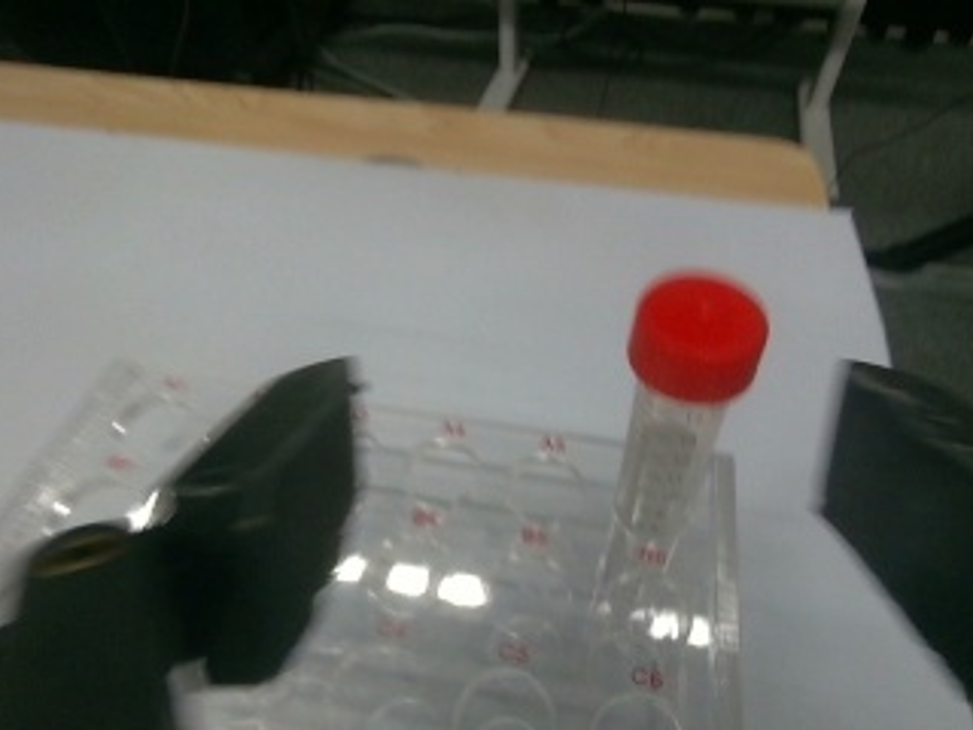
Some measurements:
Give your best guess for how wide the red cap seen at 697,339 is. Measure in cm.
2.0 centimeters.

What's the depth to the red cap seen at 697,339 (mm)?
99 millimeters.

